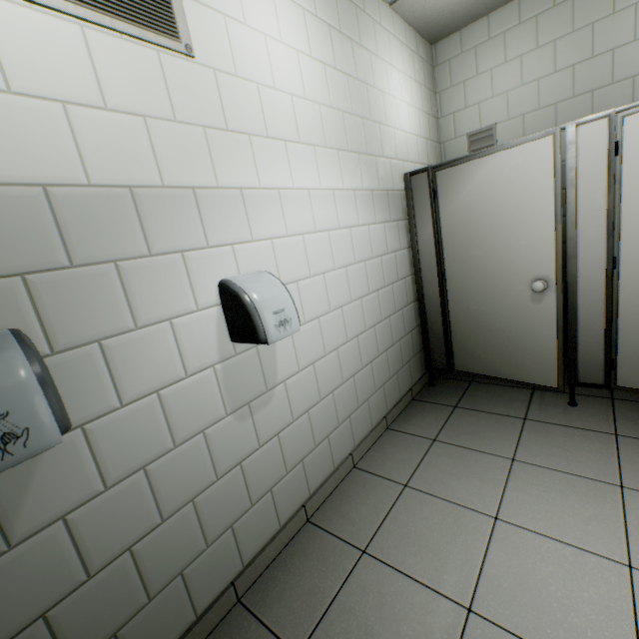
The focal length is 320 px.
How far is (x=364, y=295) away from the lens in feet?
7.74

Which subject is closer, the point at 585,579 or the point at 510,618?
the point at 510,618

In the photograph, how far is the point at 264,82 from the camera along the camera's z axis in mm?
1623

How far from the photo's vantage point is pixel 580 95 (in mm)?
2771

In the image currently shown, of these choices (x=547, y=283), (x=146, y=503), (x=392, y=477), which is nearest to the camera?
(x=146, y=503)

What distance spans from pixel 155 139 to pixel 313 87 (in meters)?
1.15

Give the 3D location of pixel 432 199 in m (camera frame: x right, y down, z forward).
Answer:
(0.93, -0.99, 2.62)

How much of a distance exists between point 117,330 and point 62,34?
0.95 meters

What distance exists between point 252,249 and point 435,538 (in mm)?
1718

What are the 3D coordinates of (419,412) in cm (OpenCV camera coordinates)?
(86, 80, 272)

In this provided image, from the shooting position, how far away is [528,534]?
154 centimetres

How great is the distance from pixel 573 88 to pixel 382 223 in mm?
2123

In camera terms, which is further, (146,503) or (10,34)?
(146,503)

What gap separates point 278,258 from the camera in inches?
67.0

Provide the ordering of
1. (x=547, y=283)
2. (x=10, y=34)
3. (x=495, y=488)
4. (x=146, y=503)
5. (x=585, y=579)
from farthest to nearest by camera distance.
(x=547, y=283), (x=495, y=488), (x=585, y=579), (x=146, y=503), (x=10, y=34)

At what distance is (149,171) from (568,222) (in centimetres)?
249

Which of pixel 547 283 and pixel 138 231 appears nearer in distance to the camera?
pixel 138 231

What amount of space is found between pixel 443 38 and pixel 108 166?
370cm

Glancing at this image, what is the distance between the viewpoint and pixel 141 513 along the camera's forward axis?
1186mm

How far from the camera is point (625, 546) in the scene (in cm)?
141

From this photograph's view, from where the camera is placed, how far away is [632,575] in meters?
1.30

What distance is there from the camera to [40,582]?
97 cm

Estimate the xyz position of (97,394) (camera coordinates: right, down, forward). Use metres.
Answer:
(-0.75, 0.25, 1.08)
